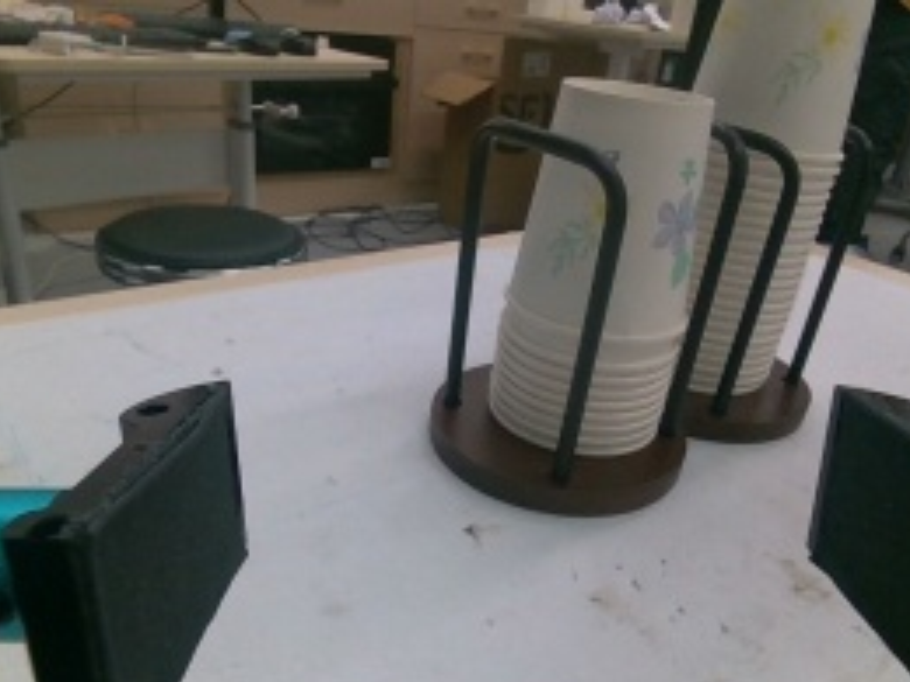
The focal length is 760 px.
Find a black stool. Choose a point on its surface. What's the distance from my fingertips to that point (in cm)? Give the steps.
Where the fingertips would meet: pixel (523, 469), depth ~ 11.4 cm
Black stool: pixel (173, 243), depth ~ 112.9 cm
Forward = object depth - fingertip depth = 112.9 - 11.4 = 101.5 cm
Right of the fingertips ~ -43.5 cm
Down from the fingertips ~ -27.1 cm
Straight-line distance = sqrt(forward**2 + right**2 + down**2) = sqrt(101.5**2 + (-43.5)**2 + (-27.1)**2) = 113.7 cm
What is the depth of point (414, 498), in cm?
28.2
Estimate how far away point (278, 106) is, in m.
2.511
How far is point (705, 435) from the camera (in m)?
0.339
